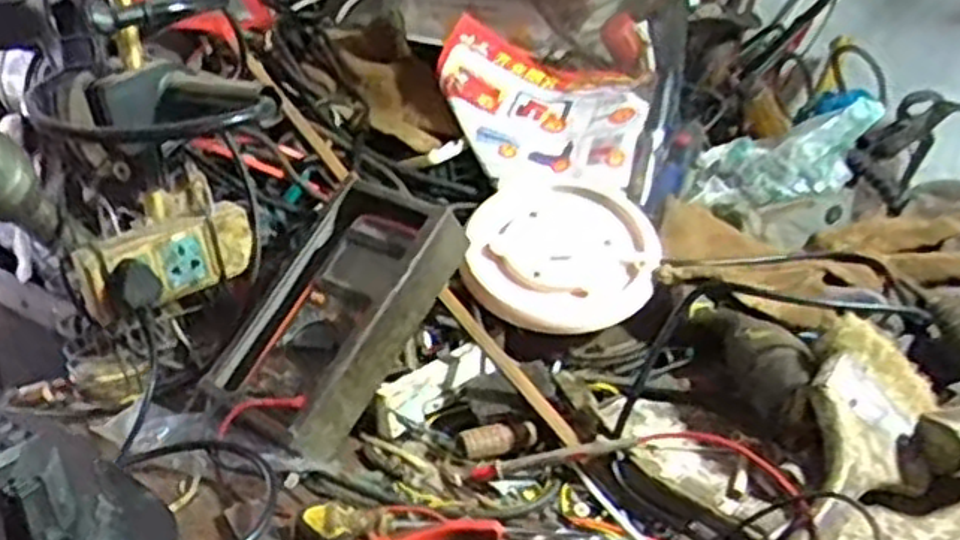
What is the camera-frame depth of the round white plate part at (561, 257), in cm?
75.2
